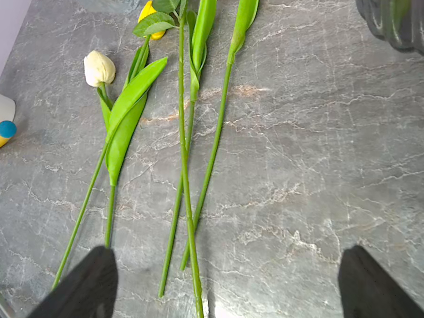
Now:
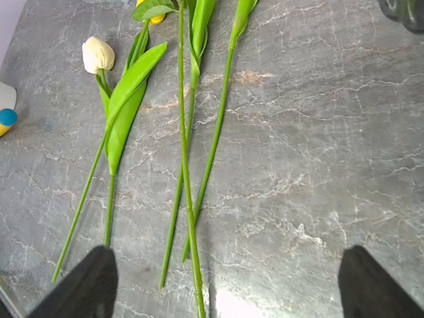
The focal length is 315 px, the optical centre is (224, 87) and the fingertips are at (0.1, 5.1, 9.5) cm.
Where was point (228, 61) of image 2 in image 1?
[226, 75]
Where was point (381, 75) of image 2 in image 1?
[370, 89]
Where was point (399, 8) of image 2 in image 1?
[386, 28]
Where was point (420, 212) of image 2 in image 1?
[407, 218]
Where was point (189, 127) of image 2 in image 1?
[189, 139]
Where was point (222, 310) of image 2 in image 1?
[220, 317]
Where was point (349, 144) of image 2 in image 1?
[341, 154]
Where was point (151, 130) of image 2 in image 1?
[151, 142]
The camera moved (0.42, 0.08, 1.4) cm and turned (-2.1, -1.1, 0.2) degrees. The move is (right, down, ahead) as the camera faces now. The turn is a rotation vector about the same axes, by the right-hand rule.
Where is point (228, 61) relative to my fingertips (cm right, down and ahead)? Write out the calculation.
Same point in image 1: (226, 75)
Lens distortion: small
Corrected for the turn = (226, 75) rotated by (2.1, 1.1, -0.2) degrees = (232, 63)
Shift in x = 232 - 228 = 4 px, too small to triangulate
Depth by eye ≈ 29.0 cm
Right of the camera = (x - centre x) · depth / focal length = (228 - 224) · 29.0 / 315 = 0.4 cm
Down from the camera = (y - centre y) · depth / focal length = (61 - 87) · 29.0 / 315 = -2.4 cm
Offset = (right, down, depth) - fingertips = (0.4, -2.4, 29.0) - (0.1, 5.1, 9.5) = (0.3, -7.5, 19.5) cm
Between the fingers? no
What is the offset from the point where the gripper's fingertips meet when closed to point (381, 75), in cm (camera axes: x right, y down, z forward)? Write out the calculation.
Same point in image 1: (370, 89)
Lens distortion: small
Corrected for the turn = (370, 89) rotated by (2.1, 1.1, -0.2) degrees = (377, 77)
Shift in x = 377 - 381 = -4 px, too small to triangulate
Depth by eye ≈ 22.1 cm
Right of the camera = (x - centre x) · depth / focal length = (381 - 224) · 22.1 / 315 = 11.0 cm
Down from the camera = (y - centre y) · depth / focal length = (75 - 87) · 22.1 / 315 = -0.8 cm
Offset = (right, down, depth) - fingertips = (11.0, -0.8, 22.1) - (0.1, 5.1, 9.5) = (10.9, -5.9, 12.6) cm
Between the fingers? no
